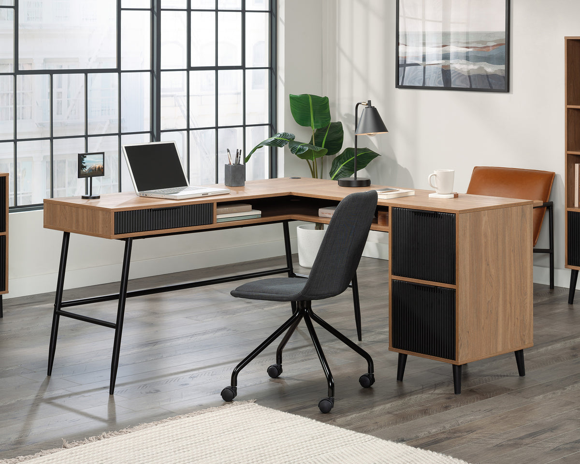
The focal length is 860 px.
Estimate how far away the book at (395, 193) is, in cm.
424.2
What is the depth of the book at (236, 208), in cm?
441.0
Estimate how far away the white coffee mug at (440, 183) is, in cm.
417.6
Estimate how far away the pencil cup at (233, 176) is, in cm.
475.8
